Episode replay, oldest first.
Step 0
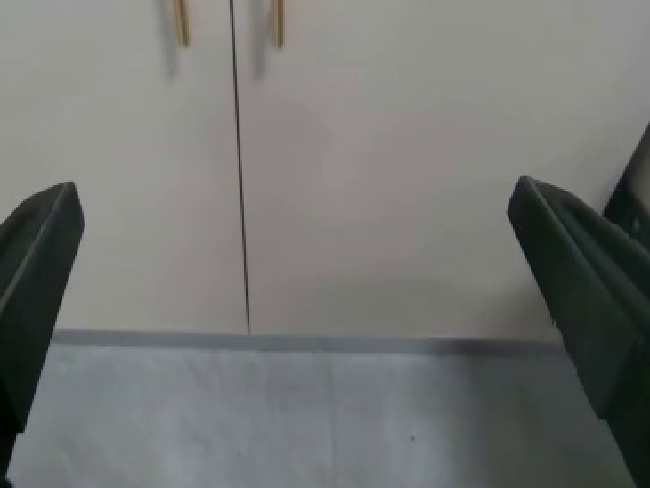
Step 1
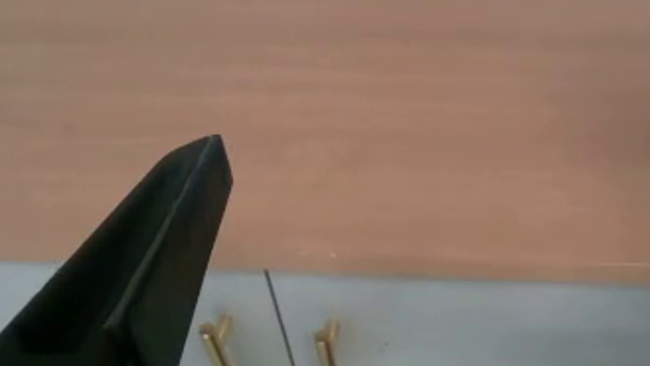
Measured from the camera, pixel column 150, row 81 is 55.8 cm away.
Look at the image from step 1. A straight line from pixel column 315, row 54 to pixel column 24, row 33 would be 28.1 cm long.
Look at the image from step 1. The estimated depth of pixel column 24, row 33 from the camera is 64.4 cm.
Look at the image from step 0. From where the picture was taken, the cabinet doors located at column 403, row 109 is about 59.0 cm away.
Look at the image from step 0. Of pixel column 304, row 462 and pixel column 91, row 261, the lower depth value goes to pixel column 91, row 261.
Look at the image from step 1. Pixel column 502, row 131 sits 46.3 cm from the camera.
